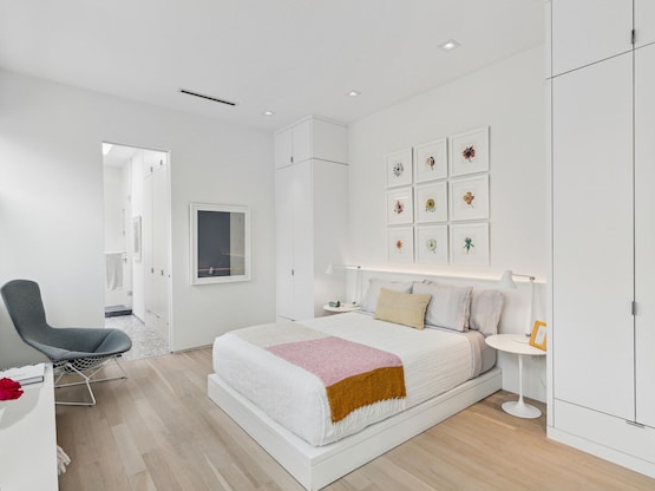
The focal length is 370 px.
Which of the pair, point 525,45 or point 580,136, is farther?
point 525,45

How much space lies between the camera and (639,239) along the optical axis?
2.13m

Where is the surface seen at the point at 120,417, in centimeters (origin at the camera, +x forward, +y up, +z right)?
(303, -136, -164)

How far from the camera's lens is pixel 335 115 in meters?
4.77

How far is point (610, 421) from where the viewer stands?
2.25 meters

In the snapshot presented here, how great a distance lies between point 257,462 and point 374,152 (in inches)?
143

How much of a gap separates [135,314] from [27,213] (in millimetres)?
3737

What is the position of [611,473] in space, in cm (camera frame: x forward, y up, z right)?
(214, -135, 168)

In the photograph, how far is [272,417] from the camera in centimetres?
253

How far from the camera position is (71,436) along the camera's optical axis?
2.75 meters

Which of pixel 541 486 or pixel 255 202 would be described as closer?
pixel 541 486

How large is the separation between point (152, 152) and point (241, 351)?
3.87 m

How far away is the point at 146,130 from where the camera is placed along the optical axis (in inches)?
176

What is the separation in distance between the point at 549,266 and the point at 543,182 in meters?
0.93

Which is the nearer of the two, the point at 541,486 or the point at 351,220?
the point at 541,486

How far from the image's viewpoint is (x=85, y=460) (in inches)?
95.9

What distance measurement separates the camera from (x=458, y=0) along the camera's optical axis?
2533mm

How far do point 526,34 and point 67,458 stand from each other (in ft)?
14.5

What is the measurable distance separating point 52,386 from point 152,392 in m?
1.05

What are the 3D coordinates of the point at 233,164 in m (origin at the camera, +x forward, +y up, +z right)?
(5.14, 1.11, -1.28)

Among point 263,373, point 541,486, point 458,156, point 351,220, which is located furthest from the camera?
point 351,220

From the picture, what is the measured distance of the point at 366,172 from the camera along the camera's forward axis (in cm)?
485

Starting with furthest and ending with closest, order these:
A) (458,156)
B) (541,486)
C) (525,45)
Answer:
(458,156) > (525,45) > (541,486)
